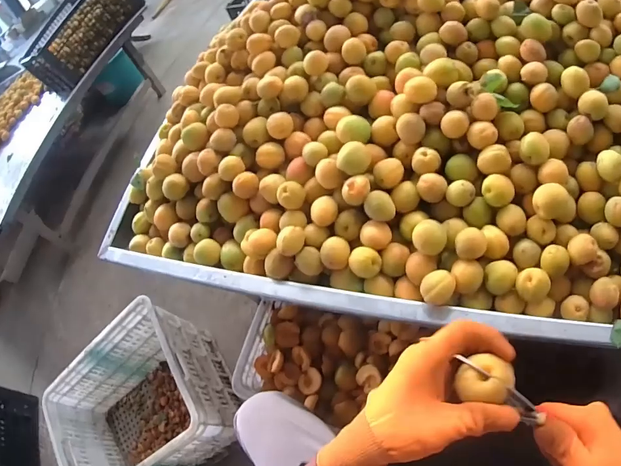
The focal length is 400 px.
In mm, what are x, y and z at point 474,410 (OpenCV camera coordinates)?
(102, 116, 228)

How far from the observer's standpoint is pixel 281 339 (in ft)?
2.43

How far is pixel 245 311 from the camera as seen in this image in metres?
1.08

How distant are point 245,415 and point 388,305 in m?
0.28

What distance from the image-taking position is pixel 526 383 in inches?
30.13

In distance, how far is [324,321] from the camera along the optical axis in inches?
30.09

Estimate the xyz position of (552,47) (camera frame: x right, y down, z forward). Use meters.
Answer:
(0.382, -0.320, 0.527)

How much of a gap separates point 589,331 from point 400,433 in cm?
31.5

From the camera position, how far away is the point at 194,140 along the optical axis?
2.143ft

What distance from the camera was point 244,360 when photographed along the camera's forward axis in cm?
72.2

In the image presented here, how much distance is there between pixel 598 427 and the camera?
8.40 inches

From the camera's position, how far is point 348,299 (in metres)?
0.51

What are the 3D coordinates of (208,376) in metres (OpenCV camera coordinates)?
(-0.255, 0.332, 0.899)

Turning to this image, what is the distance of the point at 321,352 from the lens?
725mm

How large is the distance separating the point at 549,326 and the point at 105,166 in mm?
1664
